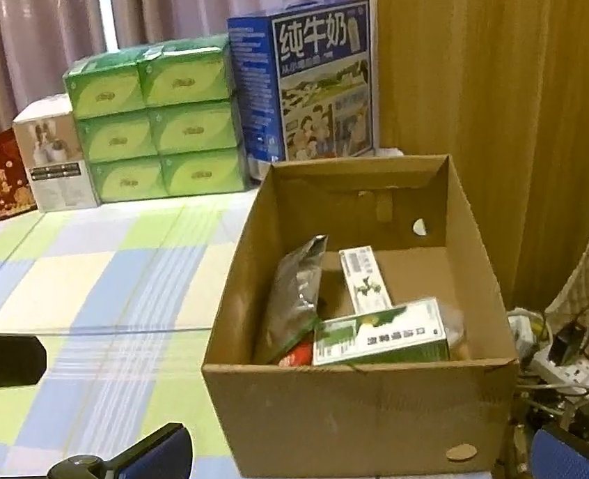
depth from camera for pixel x=172, y=314
No need to be exact.
=> 59 centimeters
Check whether the distance from the camera to pixel x=54, y=222 is below 40 centimeters.
=> No
Of pixel x=127, y=474 and pixel x=227, y=254, is the latter farther from the camera?
=> Yes
Is pixel x=426, y=391 farther from the camera than pixel x=289, y=143?
=> No
Less than 60 centimeters between the lens and pixel x=317, y=82?
=> No
Between pixel x=172, y=314 and pixel x=426, y=391, how far is it? No need to be exact.
=> 36 centimeters
what is distance between pixel x=227, y=254 and pixel x=54, y=222
No need to be exact.
=> 36 centimeters
Tell me how far it is between pixel x=317, y=82 and pixel x=289, y=143. No need to be exact.
=> 10 centimeters
